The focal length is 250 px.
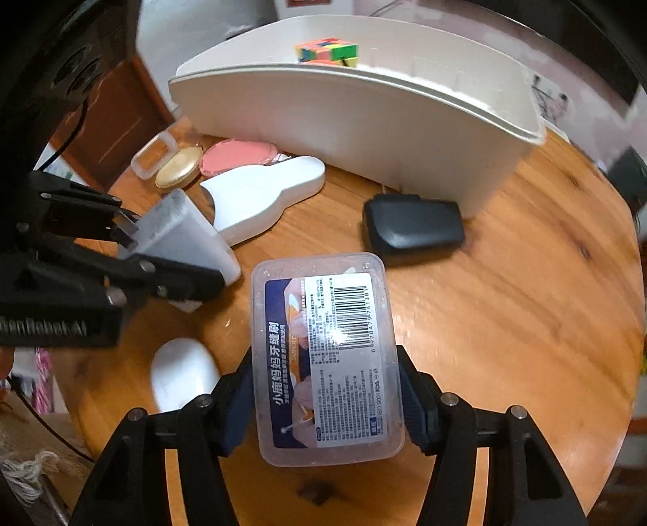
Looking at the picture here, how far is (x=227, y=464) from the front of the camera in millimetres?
105

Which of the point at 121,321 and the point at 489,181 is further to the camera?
the point at 489,181

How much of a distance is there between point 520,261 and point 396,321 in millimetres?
103

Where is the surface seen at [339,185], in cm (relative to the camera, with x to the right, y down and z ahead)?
(0.8, -6.9, 16.2)

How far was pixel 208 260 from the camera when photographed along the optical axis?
11.5cm

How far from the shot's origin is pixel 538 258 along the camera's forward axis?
133 millimetres

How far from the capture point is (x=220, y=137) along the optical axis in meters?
0.199

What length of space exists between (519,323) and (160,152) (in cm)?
37.2

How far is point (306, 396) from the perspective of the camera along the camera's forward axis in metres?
0.085

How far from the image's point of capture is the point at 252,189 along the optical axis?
143 mm

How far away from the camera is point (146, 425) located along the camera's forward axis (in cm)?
5.6

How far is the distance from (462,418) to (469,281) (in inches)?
3.66

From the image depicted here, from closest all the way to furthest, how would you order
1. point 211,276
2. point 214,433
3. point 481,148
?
point 214,433 < point 481,148 < point 211,276

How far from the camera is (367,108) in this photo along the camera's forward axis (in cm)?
9.9

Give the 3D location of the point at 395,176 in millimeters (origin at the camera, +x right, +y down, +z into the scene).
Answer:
(41, -66, 136)

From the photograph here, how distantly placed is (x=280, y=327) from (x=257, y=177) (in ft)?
0.343

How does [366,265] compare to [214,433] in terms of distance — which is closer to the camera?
[214,433]
